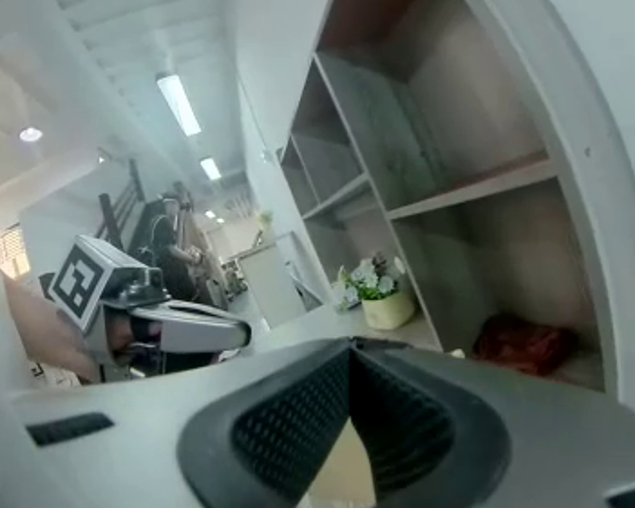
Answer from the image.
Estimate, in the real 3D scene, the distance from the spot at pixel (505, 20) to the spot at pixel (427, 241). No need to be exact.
311 mm.
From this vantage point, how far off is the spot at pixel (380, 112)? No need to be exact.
371 mm.
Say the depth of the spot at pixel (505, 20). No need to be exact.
111 mm.
